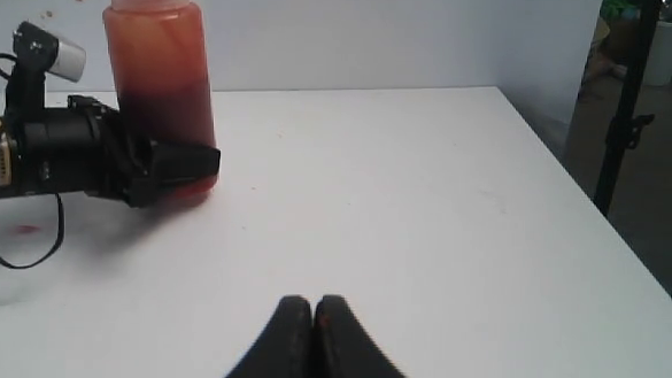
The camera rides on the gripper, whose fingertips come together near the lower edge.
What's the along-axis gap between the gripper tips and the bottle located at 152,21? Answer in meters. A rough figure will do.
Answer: ~0.33 m
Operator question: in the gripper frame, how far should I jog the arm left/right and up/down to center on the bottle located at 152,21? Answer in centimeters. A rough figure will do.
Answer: 11 cm left; 6 cm up
